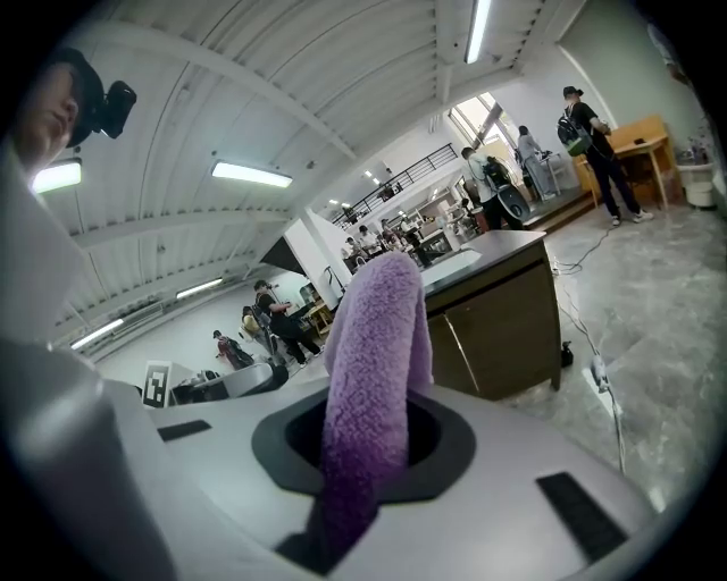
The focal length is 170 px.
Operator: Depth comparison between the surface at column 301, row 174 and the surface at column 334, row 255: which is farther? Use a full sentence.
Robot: Of the surface at column 301, row 174 and the surface at column 334, row 255, the more distant from the viewpoint is the surface at column 334, row 255.
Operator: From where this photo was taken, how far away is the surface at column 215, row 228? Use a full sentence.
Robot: Looking through the camera, the surface at column 215, row 228 is about 2.31 m away.
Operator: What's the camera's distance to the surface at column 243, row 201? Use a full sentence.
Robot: The scene depth at the surface at column 243, row 201 is 2.28 m.
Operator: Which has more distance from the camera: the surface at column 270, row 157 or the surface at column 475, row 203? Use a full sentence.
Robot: Between the surface at column 475, row 203 and the surface at column 270, row 157, the one lying at greater depth is the surface at column 475, row 203.
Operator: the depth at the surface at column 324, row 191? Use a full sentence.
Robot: Along the camera's viewing axis, the surface at column 324, row 191 is 3.09 m out.
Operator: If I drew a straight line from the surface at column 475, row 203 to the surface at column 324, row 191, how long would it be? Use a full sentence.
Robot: Measured point to point, the surface at column 475, row 203 and the surface at column 324, row 191 are 2.88 m apart.
